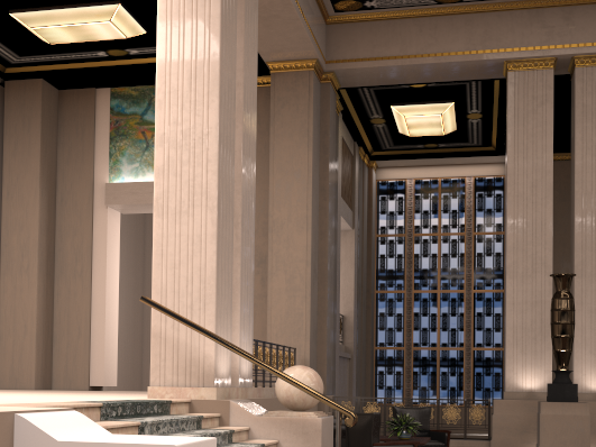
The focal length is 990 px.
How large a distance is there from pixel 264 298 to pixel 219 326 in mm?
6391

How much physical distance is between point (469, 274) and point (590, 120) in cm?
774

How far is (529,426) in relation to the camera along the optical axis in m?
15.3

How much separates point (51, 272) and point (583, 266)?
8.90 metres

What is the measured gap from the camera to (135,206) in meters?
17.4

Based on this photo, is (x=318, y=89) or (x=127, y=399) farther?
(x=318, y=89)

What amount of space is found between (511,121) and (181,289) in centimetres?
801

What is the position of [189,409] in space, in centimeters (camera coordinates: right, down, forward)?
(-111, 189, 995)

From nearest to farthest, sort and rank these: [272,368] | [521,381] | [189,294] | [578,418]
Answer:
1. [272,368]
2. [189,294]
3. [578,418]
4. [521,381]

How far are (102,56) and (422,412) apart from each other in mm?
7788

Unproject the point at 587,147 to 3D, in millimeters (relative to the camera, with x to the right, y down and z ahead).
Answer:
(4491, -1141, 16096)

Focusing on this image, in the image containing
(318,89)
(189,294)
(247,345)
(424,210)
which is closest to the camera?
(189,294)

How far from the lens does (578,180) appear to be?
16.0m

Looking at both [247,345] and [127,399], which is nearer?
[127,399]

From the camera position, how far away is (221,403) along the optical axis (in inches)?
390

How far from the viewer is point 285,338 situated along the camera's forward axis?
15.7 meters

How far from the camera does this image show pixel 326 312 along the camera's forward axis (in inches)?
646

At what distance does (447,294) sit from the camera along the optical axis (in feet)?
76.8

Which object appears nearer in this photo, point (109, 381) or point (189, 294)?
point (189, 294)

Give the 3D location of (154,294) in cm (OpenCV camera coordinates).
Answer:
(-150, 74, 1025)

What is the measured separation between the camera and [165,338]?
1016 cm

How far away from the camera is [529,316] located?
15.8m

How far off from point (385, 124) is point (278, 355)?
26.3 ft
